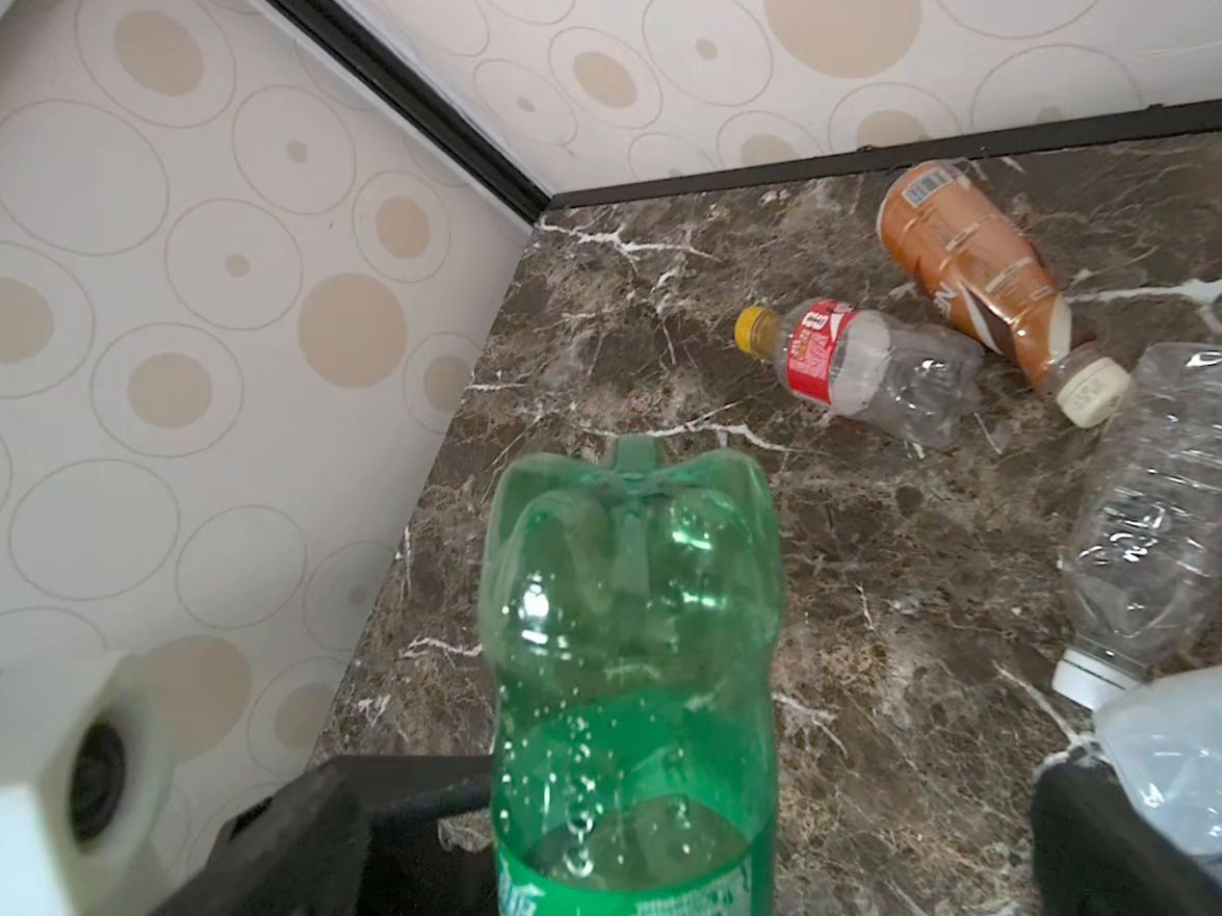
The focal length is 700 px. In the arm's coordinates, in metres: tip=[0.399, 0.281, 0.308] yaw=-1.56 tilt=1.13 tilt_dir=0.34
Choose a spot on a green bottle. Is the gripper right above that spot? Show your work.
Green bottle: pixel (631, 550)
Spot straight below the gripper: (1076, 846)
Error right in the image: about -0.015 m
Error up in the image: about 0.039 m
Image right, in the arm's axes = (cos(yaw), sin(yaw)) = (cos(-1.56), sin(-1.56)) = (0.011, -1.000)
Image up, in the arm's axes = (-sin(yaw), cos(yaw)) = (1.000, 0.011)
Move = error right * image right + error up * image up = -0.015 * (0.011, -1.000) + 0.039 * (1.000, 0.011) = (0.039, 0.015) m
New position = tip + move = (0.399, 0.281) + (0.039, 0.015) = (0.438, 0.296) m
Distance to move = sqrt(0.039^2 + 0.015^2) = 0.042 m
Lined up (within 0.02 m)? 0.042 >= 0.02, so no
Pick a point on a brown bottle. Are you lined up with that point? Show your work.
Brown bottle: pixel (951, 238)
Spot straight below the gripper: (1076, 846)
Error right in the image: about 0.022 m, ignoring height (the point only appears left of the landing spot because of the viewpoint)
Error up in the image: about 0.267 m
Image right, in the arm's axes = (cos(yaw), sin(yaw)) = (cos(-1.56), sin(-1.56)) = (0.011, -1.000)
Image up, in the arm's axes = (-sin(yaw), cos(yaw)) = (1.000, 0.011)
Move = error right * image right + error up * image up = 0.022 * (0.011, -1.000) + 0.267 * (1.000, 0.011) = (0.267, -0.019) m
New position = tip + move = (0.399, 0.281) + (0.267, -0.019) = (0.666, 0.262) m
Distance to move = sqrt(0.267^2 + (-0.019)^2) = 0.268 m
Lined up (within 0.02 m)? 0.268 >= 0.02, so no
